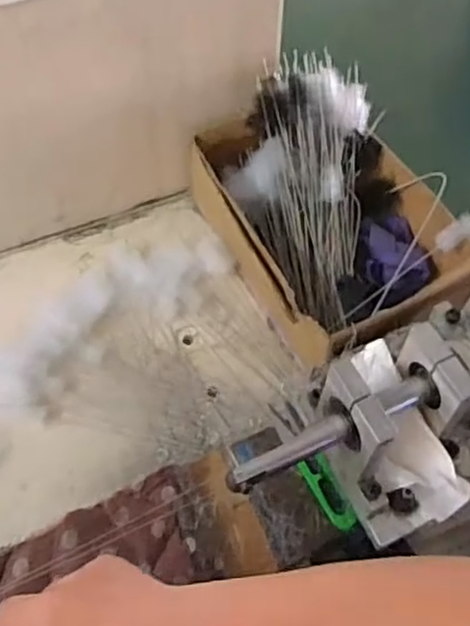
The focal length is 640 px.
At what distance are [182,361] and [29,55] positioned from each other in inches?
12.32

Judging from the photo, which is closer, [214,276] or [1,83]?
[1,83]

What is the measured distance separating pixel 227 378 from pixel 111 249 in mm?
190

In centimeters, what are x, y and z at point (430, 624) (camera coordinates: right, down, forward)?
(10.4, 16.5, 35.7)

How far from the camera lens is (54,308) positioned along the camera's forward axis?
63.9cm

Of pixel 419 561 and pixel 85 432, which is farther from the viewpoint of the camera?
pixel 85 432

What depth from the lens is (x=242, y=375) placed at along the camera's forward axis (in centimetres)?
63.2

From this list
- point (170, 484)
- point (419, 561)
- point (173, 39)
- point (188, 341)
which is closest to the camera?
point (419, 561)

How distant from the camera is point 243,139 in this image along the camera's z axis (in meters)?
0.692

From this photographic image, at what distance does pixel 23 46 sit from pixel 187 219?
0.860ft

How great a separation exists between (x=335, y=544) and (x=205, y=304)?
27.1 cm

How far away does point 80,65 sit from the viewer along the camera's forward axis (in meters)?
0.572

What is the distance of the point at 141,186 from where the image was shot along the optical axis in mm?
716

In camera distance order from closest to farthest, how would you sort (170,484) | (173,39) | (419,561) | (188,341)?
(419,561) < (170,484) < (173,39) < (188,341)

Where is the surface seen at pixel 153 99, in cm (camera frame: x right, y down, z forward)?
(-8.3, -21.9, 64.2)

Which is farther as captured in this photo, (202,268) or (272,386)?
(202,268)

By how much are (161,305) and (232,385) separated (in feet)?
0.363

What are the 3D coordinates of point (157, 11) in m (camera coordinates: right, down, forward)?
(-0.069, -0.269, 0.552)

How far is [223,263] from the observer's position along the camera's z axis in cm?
69.4

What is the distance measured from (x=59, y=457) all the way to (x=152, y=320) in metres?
0.155

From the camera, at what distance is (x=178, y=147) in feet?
2.307

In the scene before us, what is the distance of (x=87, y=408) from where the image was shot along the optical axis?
609 mm

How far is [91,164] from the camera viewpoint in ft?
2.193
